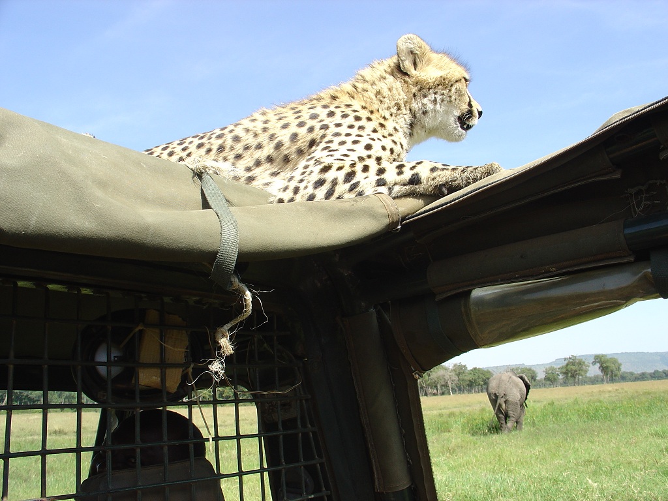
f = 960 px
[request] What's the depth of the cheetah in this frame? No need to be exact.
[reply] 2.1 m
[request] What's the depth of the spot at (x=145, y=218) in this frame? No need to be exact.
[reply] 1.3 m
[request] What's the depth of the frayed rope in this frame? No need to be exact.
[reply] 1.4 m
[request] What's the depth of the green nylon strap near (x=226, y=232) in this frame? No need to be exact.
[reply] 1.4 m
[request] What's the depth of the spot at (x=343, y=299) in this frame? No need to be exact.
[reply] 1.6 m
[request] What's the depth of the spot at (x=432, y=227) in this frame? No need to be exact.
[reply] 1.5 m
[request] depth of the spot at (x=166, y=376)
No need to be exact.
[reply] 1.5 m
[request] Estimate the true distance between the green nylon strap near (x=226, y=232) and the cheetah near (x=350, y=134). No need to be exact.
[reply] 0.8 m
